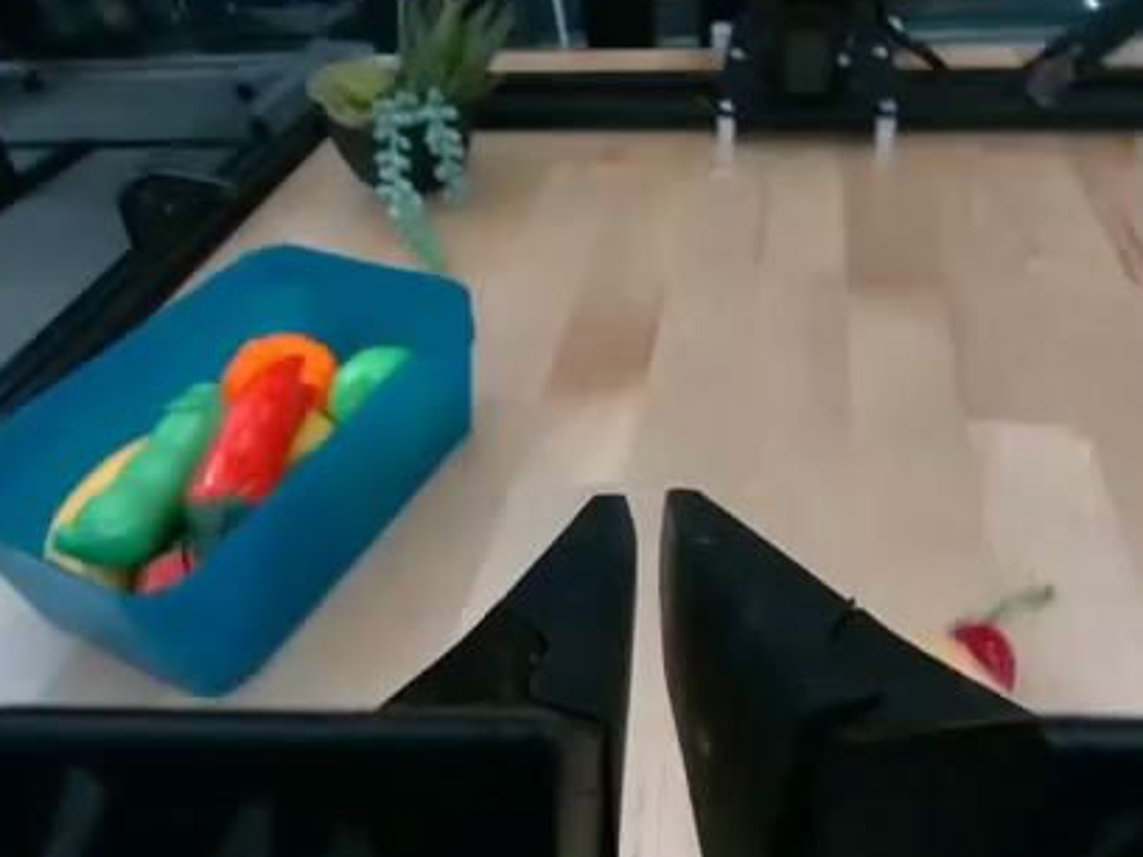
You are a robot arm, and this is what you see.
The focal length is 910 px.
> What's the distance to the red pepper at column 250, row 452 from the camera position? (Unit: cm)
31.3 centimeters
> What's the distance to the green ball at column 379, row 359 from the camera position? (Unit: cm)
37.5 centimeters
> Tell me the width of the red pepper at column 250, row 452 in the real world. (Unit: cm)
2.4 centimeters
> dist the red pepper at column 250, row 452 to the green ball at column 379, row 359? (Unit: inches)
3.1 inches
